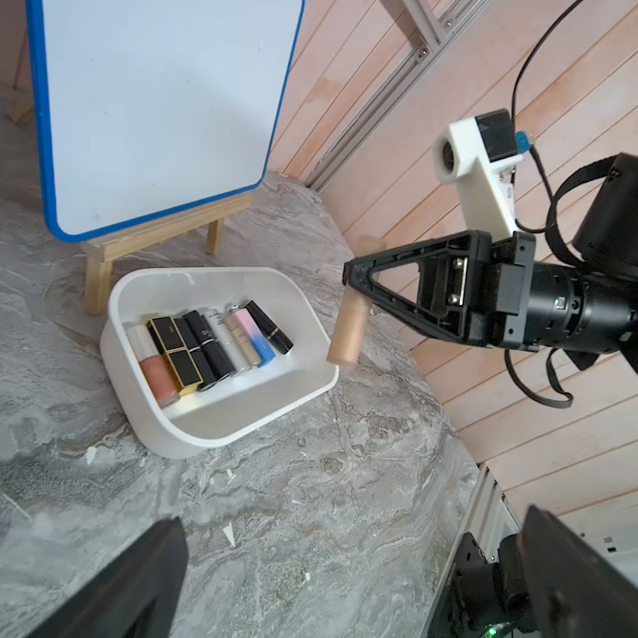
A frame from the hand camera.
State the distance between the gripper fingertips and the storage box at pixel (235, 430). Answer in a sentence.
Answer: The storage box lies roughly 8.9 inches from the fingertips.
In this image, is the tan lipstick less than 4 inches from the tips of the fingers? (yes/no)
Answer: no
